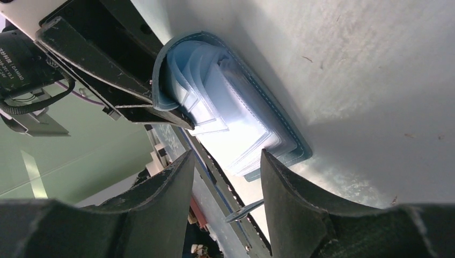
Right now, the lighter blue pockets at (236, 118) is 24 mm from the gripper tips.
